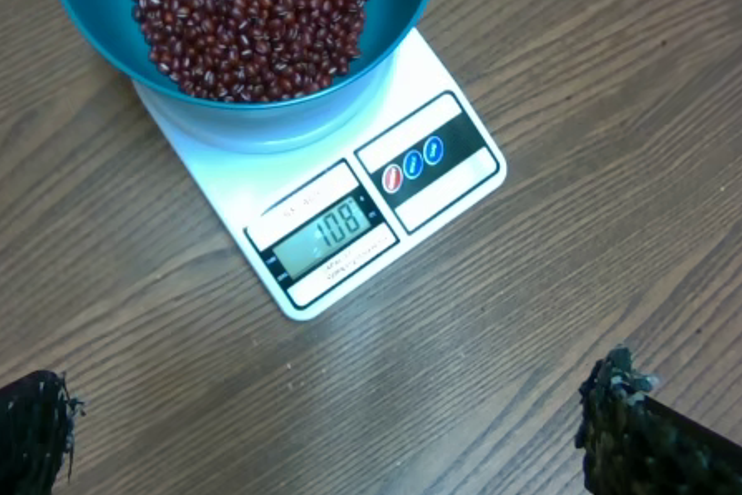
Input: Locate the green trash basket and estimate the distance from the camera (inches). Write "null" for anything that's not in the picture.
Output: null
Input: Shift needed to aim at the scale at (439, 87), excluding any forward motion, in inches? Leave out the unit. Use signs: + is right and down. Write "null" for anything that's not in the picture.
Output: [+2.4, -0.1]
